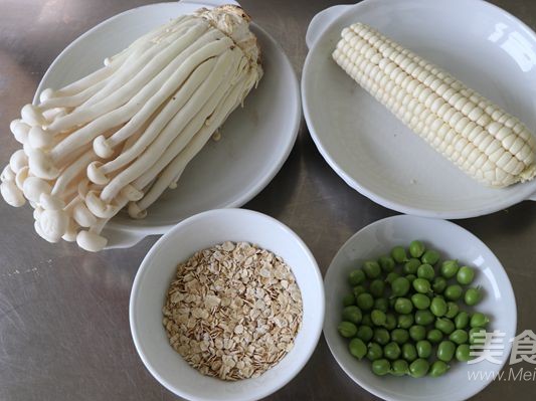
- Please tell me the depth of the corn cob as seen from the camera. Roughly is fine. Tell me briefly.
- Looks like 50 cm.
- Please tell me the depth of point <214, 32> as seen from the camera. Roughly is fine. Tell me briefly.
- Looks like 51 cm.
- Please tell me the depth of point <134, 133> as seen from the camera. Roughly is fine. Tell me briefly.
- Looks like 48 cm.
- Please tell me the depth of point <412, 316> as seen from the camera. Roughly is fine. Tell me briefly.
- Looks like 48 cm.
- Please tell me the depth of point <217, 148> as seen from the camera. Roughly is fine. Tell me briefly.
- Looks like 53 cm.
